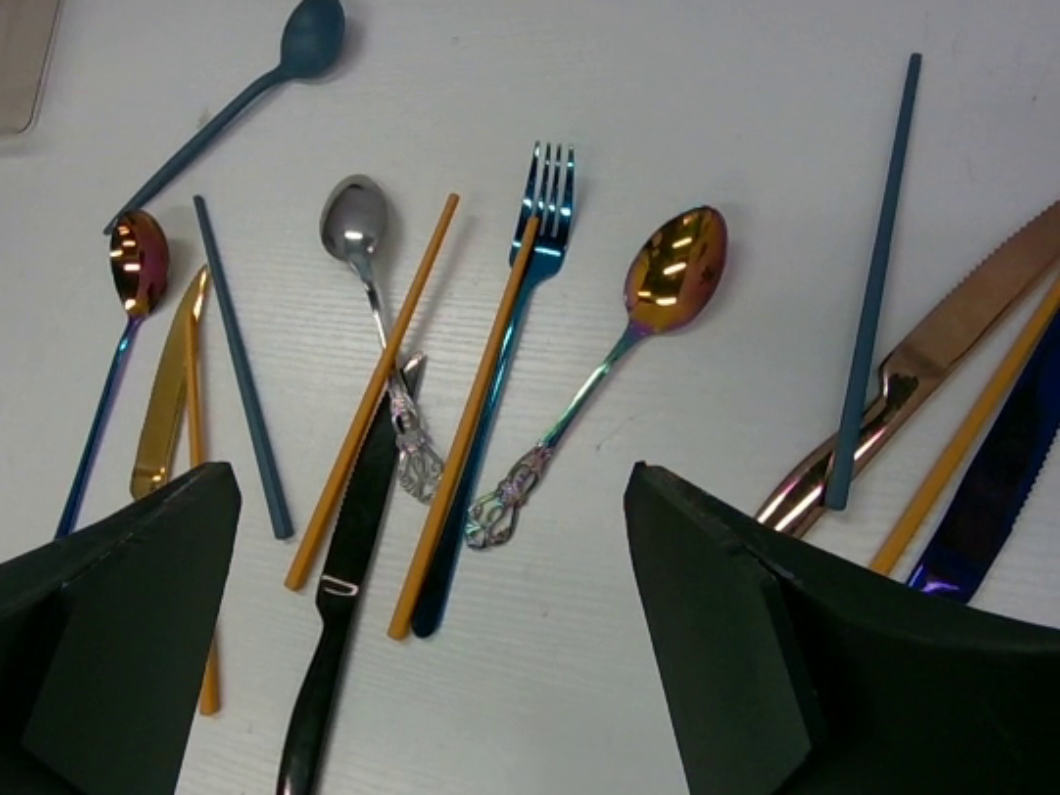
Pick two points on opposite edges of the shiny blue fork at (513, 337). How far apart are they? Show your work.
Actual size: about 20.4 cm
Endpoints: (439, 623), (562, 153)
Apparent size = sqrt((562 - 439)^2 + (623 - 153)^2) = 486 px
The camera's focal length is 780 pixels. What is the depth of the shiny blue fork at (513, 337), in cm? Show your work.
Depth = focal length * actual size / apparent size = 780 * 20.4 / 486 = 32.7 cm
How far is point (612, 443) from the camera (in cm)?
30.9
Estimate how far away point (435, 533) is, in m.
0.319
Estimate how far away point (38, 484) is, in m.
0.395
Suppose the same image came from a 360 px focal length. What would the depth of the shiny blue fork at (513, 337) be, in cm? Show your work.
Depth = focal length * actual size / apparent size = 360 * 20.4 / 486 = 15.1 cm
